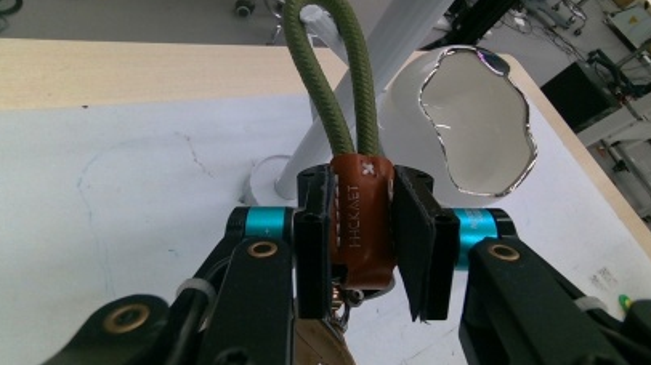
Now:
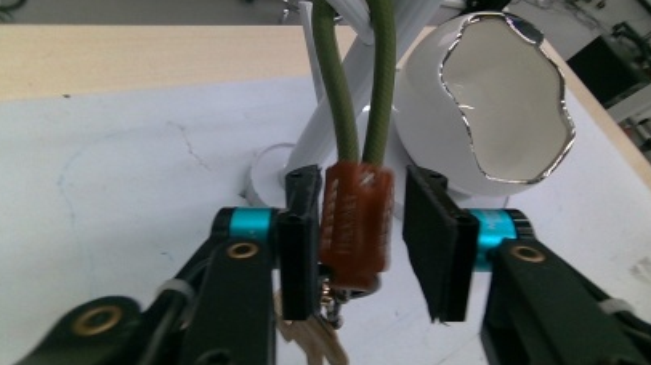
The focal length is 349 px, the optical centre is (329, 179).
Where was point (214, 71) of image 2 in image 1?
[216, 87]
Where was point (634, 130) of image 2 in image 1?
[607, 151]
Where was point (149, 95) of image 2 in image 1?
[159, 107]
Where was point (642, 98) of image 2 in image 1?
[613, 121]
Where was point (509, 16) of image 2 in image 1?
[479, 50]
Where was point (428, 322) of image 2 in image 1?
[410, 320]
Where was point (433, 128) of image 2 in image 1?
[413, 146]
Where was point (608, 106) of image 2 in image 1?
[582, 128]
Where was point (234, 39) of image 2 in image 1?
[235, 58]
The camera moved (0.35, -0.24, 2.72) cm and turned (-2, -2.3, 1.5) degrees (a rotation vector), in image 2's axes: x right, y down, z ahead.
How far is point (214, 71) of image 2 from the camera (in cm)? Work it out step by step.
In image 1: (216, 87)
Lens distortion: small
With the camera's turn undone = (216, 87) rotated by (2, 2.3, -1.5) degrees = (228, 78)
Disparity in x = 228 − 214 = 14 px
Pixels from centre = 228 − 329 = -101 px
Depth = (focal length × move right − pixels from centre × move ahead) ÷ disparity = (349 × 0.35 − (-101) × 2.72) ÷ 14 = (122.15 − (-274.72)) ÷ 14 = 396.87 ÷ 14 = 28.3 cm
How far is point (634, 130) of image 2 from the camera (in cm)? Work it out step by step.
In image 1: (607, 151)
Lens distortion: small
With the camera's turn undone = (607, 151) rotated by (2, 2.3, -1.5) degrees = (631, 130)
Disparity in x = 631 − 634 = -3 px, too small to triangulate
Estimated depth ≈ 207.2 cm
